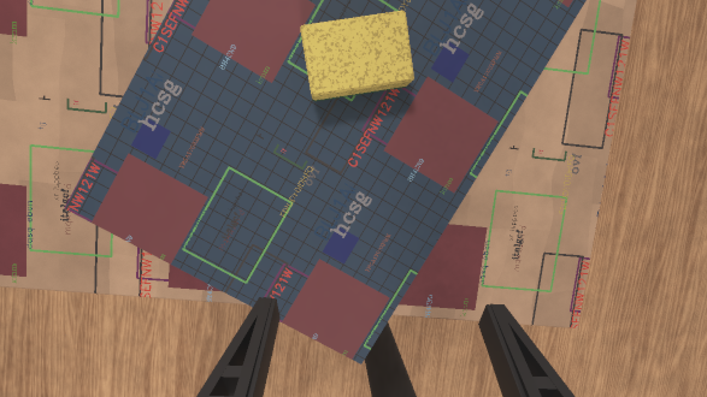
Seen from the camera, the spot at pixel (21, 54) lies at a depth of 32.5 cm.
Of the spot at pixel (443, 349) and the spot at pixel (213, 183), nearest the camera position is the spot at pixel (213, 183).
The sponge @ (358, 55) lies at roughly 32.1 cm from the camera.
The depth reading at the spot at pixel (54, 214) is 34.6 cm.
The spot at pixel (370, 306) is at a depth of 38.7 cm.
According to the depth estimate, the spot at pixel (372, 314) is 38.9 cm from the camera.
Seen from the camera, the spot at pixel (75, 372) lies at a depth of 100.5 cm.
